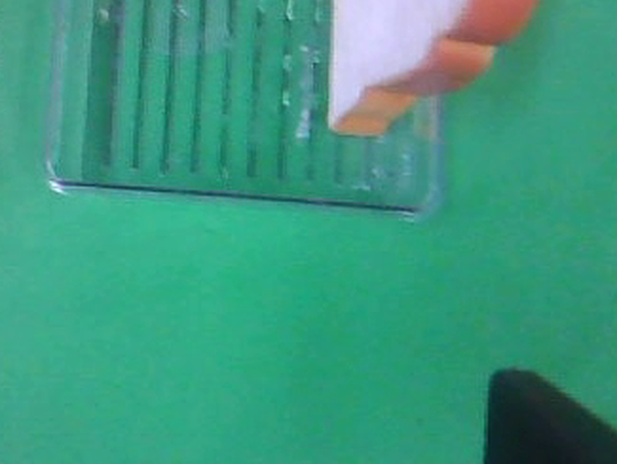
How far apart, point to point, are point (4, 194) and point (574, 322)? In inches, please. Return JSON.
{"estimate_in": 8.5}
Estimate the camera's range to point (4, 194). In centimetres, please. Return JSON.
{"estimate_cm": 34.5}
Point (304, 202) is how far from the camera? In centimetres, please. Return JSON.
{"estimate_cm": 35.7}
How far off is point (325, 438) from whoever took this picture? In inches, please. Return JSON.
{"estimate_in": 13.7}
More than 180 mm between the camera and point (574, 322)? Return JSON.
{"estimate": true}
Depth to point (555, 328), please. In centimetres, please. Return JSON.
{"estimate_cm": 36.4}
